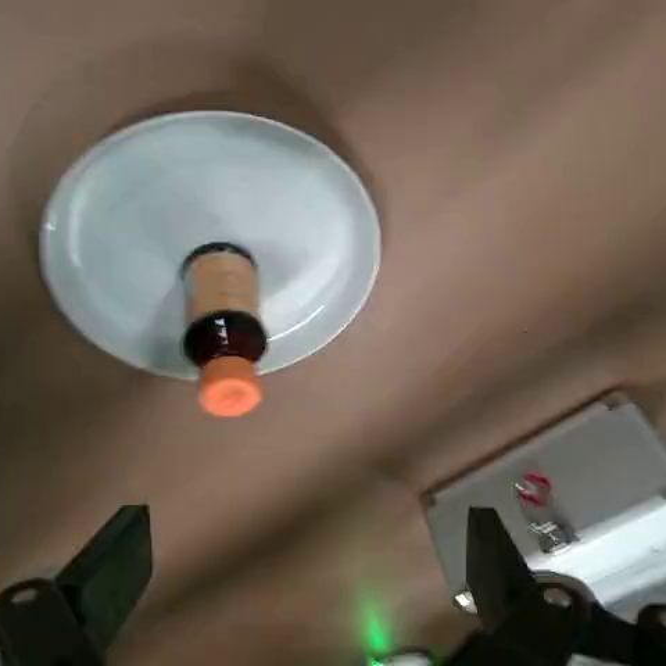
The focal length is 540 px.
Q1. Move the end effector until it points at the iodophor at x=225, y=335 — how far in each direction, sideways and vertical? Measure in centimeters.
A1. The offset is 5.1 cm to the left and 3.9 cm up.

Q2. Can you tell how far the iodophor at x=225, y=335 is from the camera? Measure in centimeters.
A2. I'd estimate 26.7 cm.

